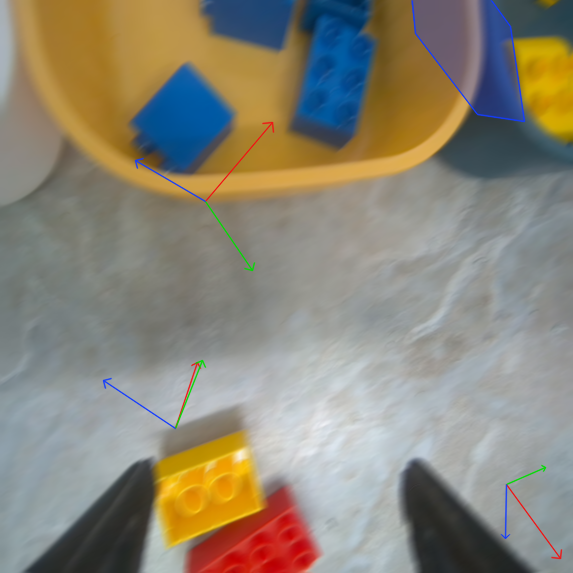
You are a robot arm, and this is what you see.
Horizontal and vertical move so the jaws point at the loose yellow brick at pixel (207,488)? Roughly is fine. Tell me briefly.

Correction is 34 millimeters left and 63 millimeters down.

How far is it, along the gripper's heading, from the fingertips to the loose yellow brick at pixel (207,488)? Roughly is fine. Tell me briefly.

Around 40 millimeters to go.

